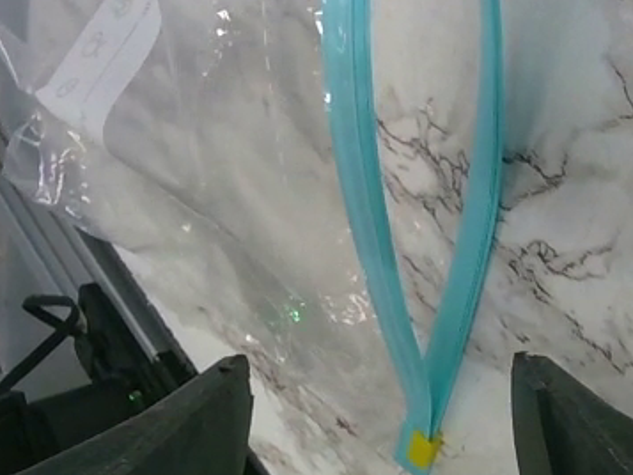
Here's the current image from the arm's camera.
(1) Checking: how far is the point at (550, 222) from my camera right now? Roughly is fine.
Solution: 193 mm
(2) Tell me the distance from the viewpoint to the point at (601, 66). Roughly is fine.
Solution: 173 mm
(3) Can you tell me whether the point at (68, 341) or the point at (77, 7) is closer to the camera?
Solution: the point at (77, 7)
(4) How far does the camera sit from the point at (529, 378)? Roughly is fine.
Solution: 120 mm
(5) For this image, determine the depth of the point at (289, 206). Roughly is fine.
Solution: 294 mm
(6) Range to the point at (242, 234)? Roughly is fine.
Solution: 328 mm
